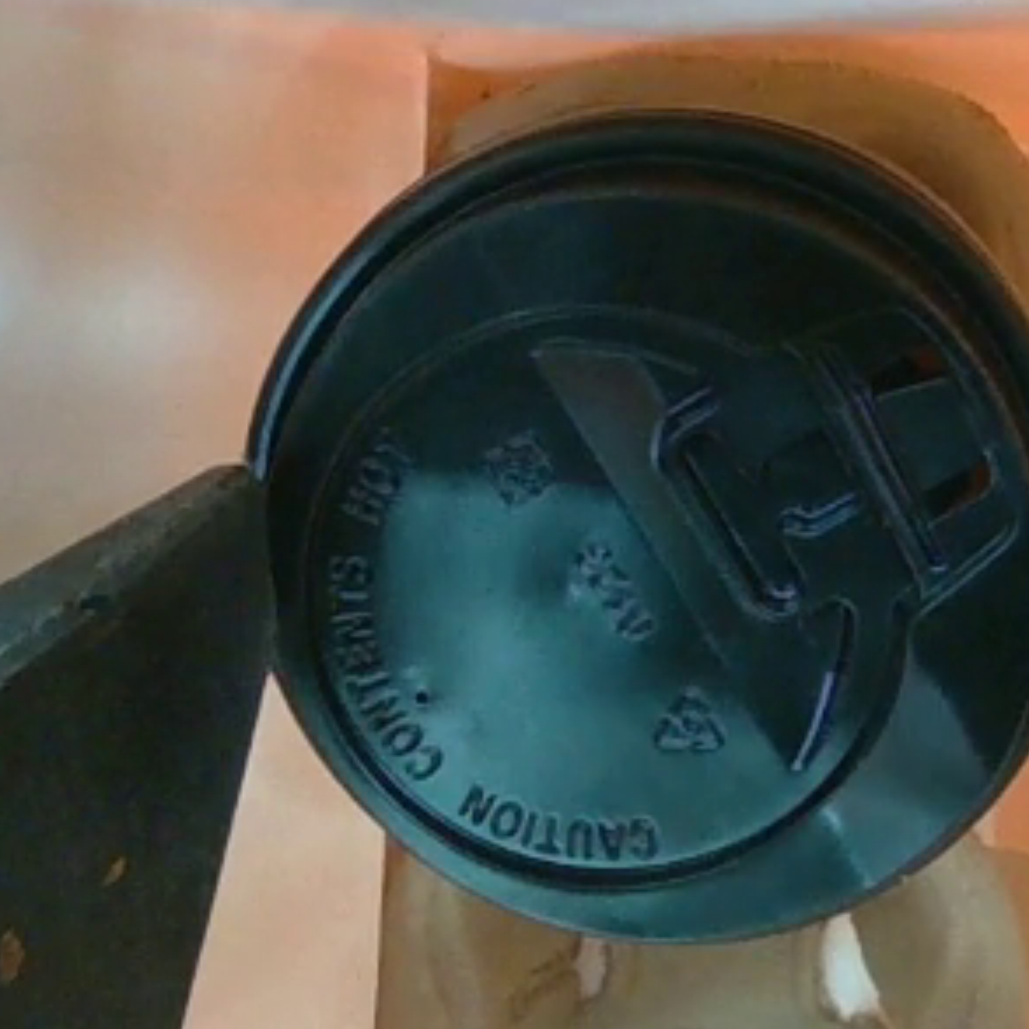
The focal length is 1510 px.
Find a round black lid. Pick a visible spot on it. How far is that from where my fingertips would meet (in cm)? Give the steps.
Where the fingertips would meet: pixel (649, 510), depth ≈ 14.9 cm
Round black lid: pixel (666, 432), depth ≈ 14.3 cm
Forward = object depth − fingertip depth = 14.3 − 14.9 = -0.6 cm
Right of the fingertips ≈ 0.2 cm
Down from the fingertips ≈ -0.8 cm
Distance = √(forward² + right² + down²) = √((-0.6)² + 0.2² + (-0.8)²) = 1.0 cm
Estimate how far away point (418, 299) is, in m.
0.144
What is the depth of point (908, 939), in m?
0.206
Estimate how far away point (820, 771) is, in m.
0.143
